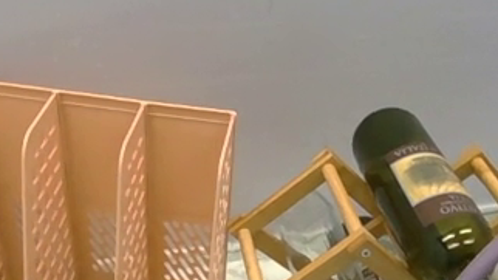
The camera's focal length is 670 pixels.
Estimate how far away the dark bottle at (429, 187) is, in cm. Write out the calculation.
True size ≈ 7.0 cm
Opposite edges: (382, 211), (455, 175)
Apparent size = sqrt((455 - 382)^2 + (211 - 175)^2) = 81 px
Depth = focal length * true size / apparent size = 670 * 7.0 / 81 = 57.9 cm
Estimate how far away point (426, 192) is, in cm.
56.3
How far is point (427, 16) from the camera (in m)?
0.755
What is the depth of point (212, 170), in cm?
63.4
